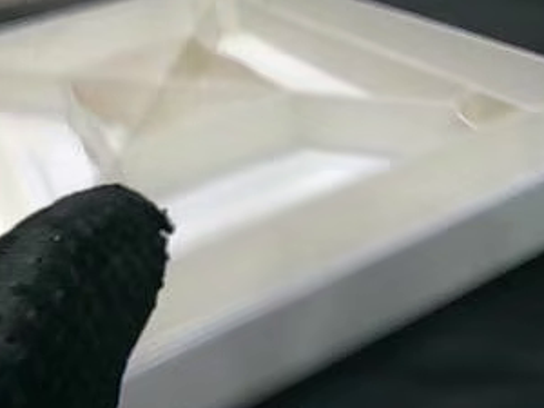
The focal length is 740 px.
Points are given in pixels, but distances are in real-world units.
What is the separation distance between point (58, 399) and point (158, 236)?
0.033 metres

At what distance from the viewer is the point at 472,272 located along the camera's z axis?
0.943 feet

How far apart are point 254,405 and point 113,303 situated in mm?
194

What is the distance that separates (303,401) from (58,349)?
0.205 meters

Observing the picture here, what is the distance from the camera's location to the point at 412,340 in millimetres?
282

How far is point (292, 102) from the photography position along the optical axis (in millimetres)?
388

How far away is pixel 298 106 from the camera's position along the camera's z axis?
38.8cm

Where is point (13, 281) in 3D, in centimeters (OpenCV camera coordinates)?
(-2.4, 0.7, 7.4)

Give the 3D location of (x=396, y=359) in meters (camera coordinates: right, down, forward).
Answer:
(0.046, 0.057, 0.275)

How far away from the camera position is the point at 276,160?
15.11 inches

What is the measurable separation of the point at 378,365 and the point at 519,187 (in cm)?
8.6

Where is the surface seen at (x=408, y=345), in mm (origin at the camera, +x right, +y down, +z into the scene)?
(52, 52, 280)

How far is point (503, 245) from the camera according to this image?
0.288m

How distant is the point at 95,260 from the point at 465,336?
0.717ft

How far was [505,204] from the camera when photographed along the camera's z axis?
0.279 m

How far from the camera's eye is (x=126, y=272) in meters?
0.091

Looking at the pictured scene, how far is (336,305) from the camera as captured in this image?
26.5 cm
